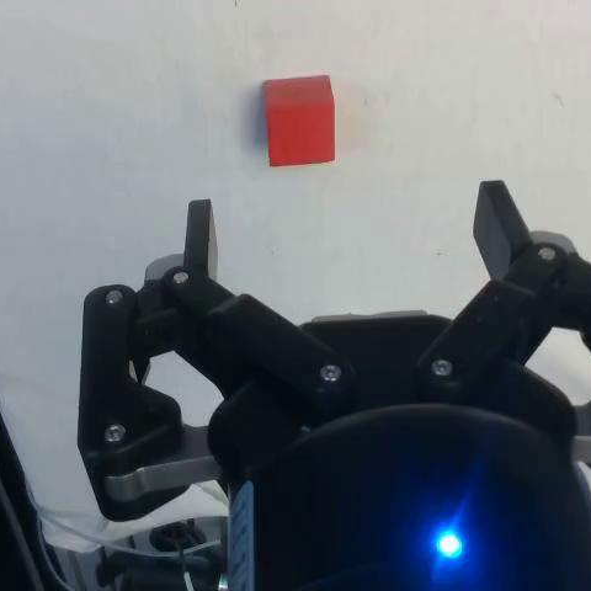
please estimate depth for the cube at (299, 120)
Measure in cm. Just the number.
54.4
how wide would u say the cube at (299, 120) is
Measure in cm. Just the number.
4.9
